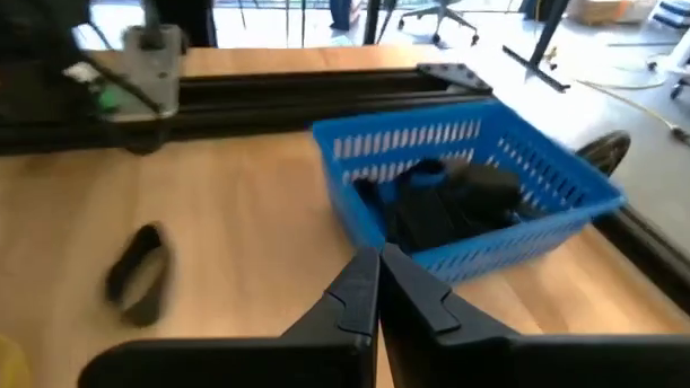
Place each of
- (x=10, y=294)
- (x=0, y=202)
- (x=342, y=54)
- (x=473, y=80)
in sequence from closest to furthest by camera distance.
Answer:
(x=10, y=294) < (x=0, y=202) < (x=473, y=80) < (x=342, y=54)

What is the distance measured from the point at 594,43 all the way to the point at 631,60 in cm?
36.5

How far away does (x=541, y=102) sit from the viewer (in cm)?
236.8

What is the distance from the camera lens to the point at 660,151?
2026 millimetres

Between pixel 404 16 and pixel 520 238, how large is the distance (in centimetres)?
327.4

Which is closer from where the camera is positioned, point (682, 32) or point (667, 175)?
point (667, 175)

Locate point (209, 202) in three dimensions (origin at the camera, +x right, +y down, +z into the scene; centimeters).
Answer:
(-9.0, 0.6, 24.5)

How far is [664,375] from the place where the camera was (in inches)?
1.37

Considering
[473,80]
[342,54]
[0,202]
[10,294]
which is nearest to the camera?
[10,294]

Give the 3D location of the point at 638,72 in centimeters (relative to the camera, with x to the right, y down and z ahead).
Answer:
(231.1, -95.5, 285.9)

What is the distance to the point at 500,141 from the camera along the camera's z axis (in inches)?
10.81

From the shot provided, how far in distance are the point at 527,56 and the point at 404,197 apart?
315.2 cm

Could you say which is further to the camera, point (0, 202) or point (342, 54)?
point (342, 54)

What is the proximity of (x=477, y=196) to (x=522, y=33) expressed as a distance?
142.52 inches

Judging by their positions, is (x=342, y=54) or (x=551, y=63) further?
(x=551, y=63)

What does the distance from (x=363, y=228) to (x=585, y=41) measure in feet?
13.281

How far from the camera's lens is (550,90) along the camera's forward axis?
250.8 centimetres

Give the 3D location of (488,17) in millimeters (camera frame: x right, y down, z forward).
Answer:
(1310, -1613, 3340)

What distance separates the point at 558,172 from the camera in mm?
236

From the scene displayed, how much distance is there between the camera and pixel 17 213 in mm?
223

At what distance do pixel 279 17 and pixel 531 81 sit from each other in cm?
196.7

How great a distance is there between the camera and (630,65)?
2950 millimetres

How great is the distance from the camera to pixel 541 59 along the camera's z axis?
106.97 inches
